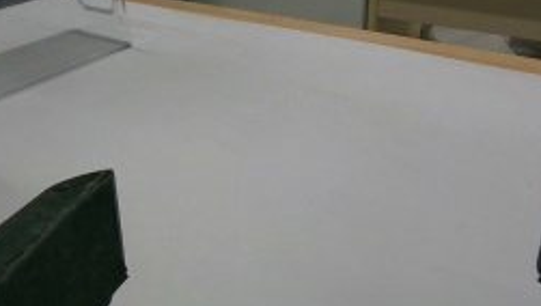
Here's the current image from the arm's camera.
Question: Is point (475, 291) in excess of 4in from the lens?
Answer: Yes.

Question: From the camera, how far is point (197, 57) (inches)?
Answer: The depth is 17.3in.

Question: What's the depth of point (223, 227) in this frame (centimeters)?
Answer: Point (223, 227) sits about 23.7cm away.

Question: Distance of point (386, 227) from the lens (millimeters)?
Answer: About 230mm from the camera.

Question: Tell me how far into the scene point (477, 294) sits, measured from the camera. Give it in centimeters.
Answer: It's about 19.2cm away.

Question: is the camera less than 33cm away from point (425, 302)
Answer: Yes.

